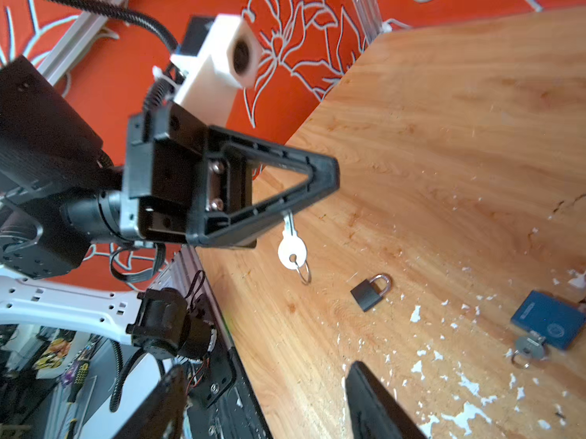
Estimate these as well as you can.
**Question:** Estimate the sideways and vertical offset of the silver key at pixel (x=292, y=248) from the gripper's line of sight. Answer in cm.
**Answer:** Right 1.5 cm, then up 1.1 cm

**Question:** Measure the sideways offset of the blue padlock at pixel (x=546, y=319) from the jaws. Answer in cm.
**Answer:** Right 25.1 cm

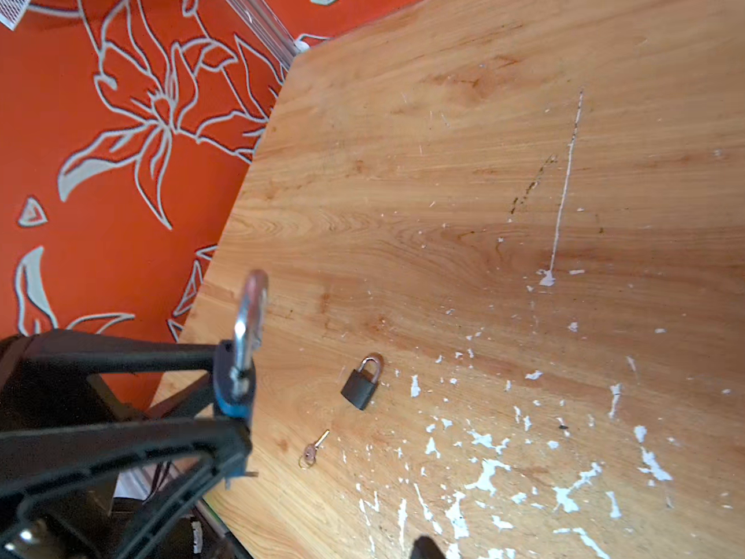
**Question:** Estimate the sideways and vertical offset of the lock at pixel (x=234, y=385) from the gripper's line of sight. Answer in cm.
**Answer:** Left 3.0 cm, then up 1.2 cm

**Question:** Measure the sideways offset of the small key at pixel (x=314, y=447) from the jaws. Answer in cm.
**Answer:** Left 0.7 cm

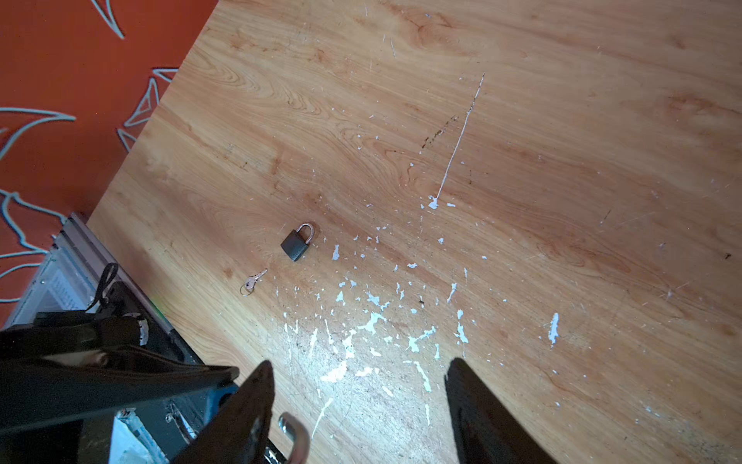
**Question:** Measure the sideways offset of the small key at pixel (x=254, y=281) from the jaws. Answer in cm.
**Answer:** Left 15.4 cm

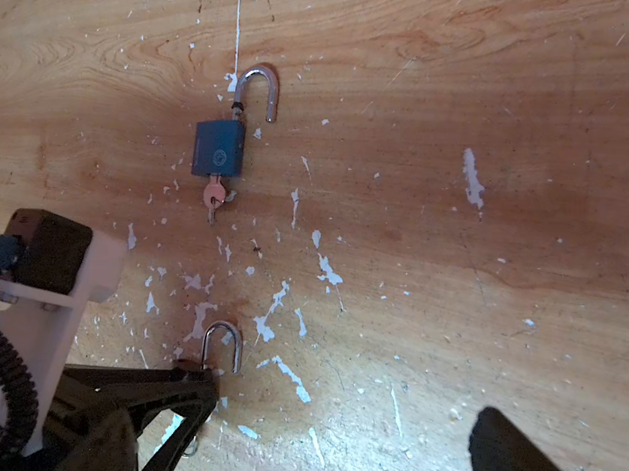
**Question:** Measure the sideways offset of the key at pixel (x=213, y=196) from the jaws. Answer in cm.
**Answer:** Left 5.9 cm

